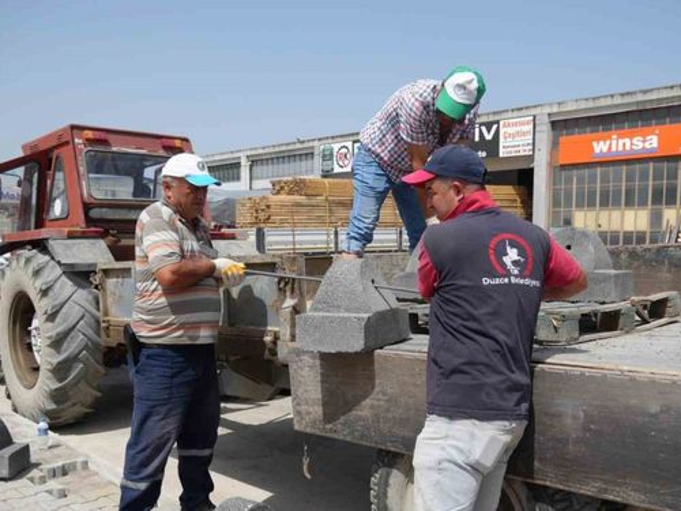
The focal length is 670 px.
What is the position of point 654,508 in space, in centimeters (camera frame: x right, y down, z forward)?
(100, 81, 210)

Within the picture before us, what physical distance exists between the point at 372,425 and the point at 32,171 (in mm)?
5088

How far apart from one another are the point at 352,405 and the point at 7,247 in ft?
15.9

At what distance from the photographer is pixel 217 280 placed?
3.49 metres

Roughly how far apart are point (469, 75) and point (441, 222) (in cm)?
148

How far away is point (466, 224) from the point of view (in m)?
2.33

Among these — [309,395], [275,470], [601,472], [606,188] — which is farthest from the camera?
[606,188]

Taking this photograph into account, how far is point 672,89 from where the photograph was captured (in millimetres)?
20910

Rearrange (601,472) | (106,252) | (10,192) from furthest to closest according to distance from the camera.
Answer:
(10,192) → (106,252) → (601,472)

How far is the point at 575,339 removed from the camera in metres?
2.81

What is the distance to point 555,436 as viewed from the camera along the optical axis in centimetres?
230

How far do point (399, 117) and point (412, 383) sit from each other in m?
1.83

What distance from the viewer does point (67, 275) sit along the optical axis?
211 inches

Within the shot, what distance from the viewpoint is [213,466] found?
4.70 meters

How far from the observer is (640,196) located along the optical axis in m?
22.4

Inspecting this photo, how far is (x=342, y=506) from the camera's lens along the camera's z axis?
4.02 meters

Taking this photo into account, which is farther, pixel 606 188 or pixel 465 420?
pixel 606 188

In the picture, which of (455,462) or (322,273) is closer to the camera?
(455,462)

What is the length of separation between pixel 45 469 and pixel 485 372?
3252mm

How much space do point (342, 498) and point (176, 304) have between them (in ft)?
5.62

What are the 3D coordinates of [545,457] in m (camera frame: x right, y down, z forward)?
(0.72, 0.71, 2.33)

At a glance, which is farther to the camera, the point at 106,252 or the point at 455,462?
the point at 106,252

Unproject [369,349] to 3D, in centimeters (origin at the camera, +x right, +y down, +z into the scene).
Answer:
(12, 39, 279)
